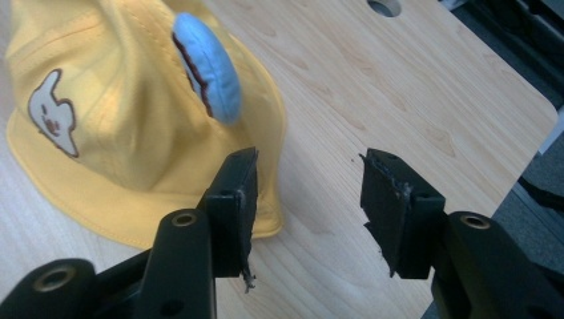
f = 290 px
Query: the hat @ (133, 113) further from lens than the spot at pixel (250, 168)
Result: Yes.
